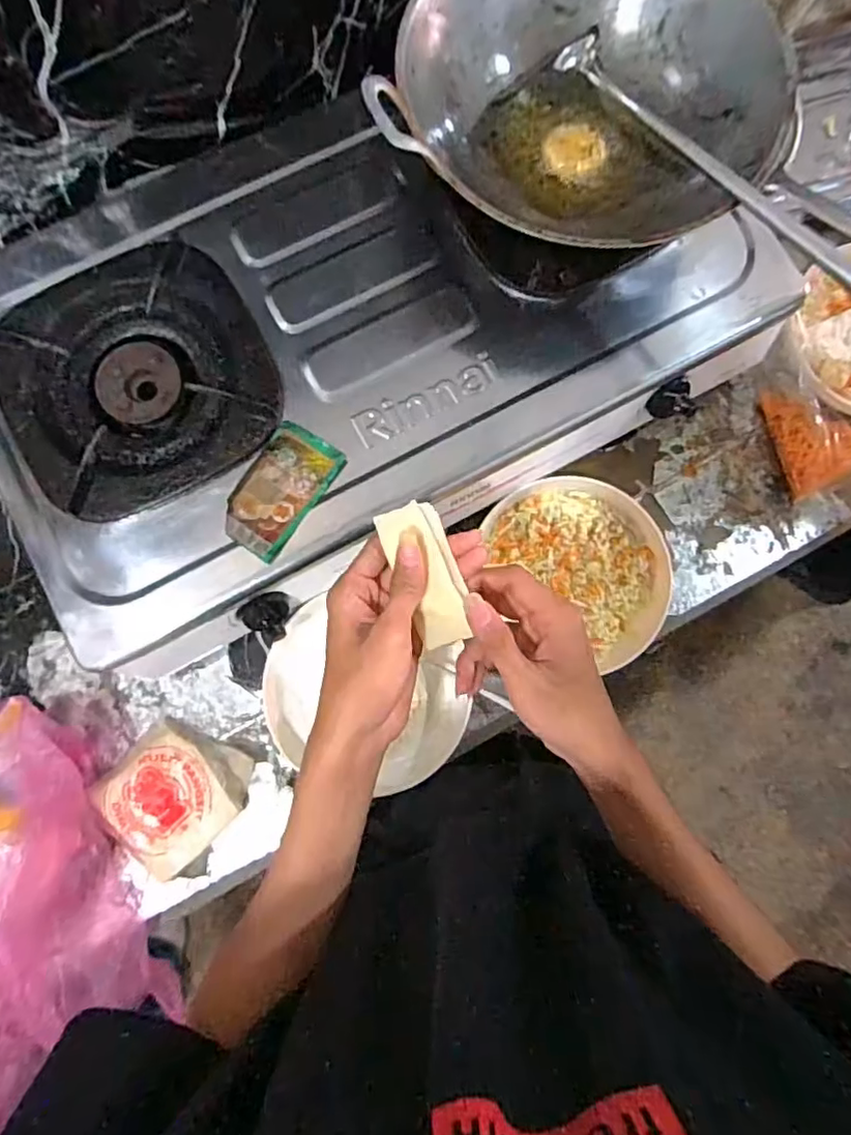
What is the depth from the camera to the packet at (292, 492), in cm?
50.1
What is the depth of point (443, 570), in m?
0.376
